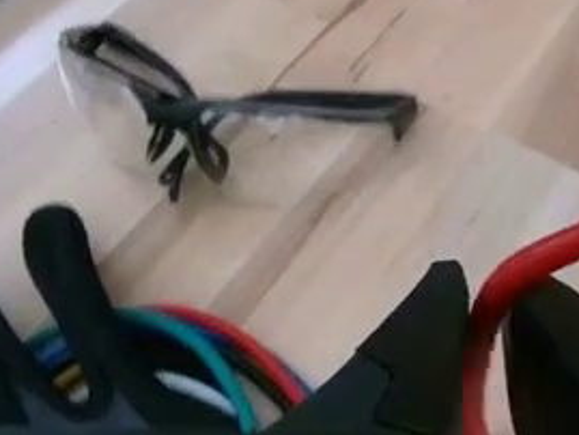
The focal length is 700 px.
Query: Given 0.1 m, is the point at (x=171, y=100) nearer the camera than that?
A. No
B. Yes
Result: A
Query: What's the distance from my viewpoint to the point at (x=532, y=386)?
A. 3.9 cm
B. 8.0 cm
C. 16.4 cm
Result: B
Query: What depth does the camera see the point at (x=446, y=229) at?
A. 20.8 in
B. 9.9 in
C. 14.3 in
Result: B
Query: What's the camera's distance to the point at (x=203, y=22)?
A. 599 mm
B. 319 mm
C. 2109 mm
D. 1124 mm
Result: B
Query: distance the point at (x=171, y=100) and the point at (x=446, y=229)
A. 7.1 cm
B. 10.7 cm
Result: B
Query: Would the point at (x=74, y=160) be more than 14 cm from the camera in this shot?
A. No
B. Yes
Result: B
